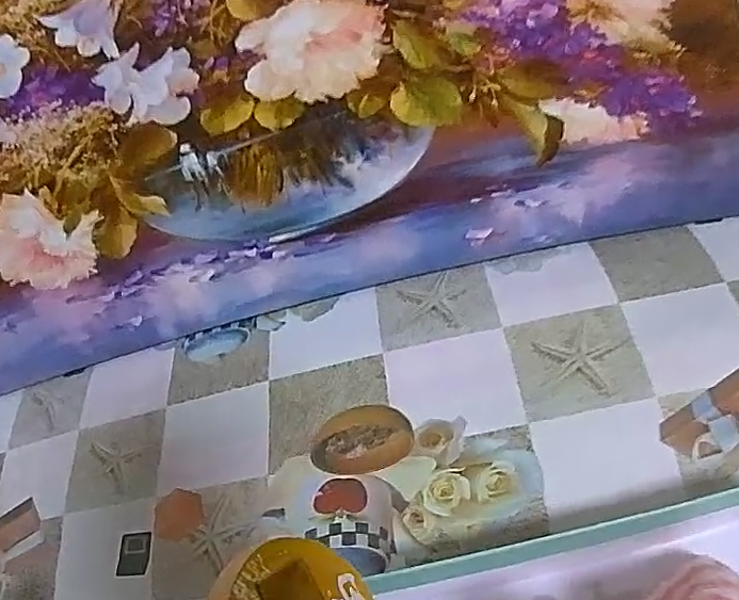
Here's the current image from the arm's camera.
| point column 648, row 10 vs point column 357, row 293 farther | point column 357, row 293 |
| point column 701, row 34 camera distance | 0.31 meters |
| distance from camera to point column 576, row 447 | 0.29 meters |
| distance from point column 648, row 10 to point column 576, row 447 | 0.24 meters |
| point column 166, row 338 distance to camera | 0.41 meters |
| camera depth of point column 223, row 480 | 0.33 meters |
